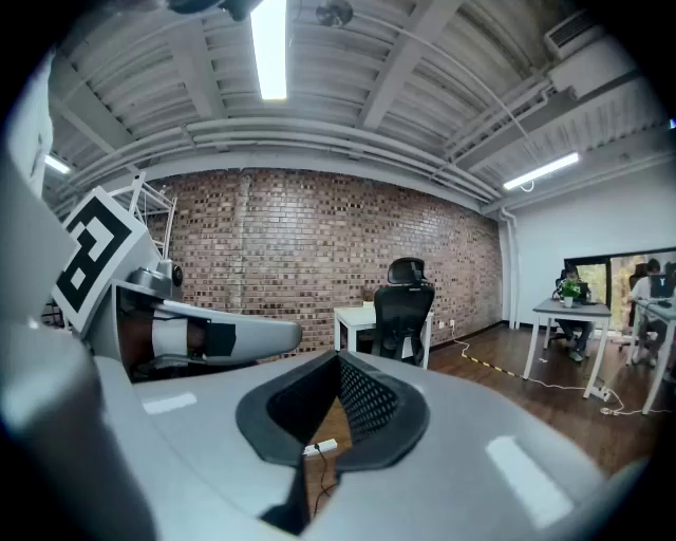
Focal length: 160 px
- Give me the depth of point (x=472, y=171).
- 1.76 m
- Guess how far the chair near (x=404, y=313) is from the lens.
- 1.08 m
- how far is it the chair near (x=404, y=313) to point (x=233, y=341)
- 1.15 m
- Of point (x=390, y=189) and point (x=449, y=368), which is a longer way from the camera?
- point (x=390, y=189)
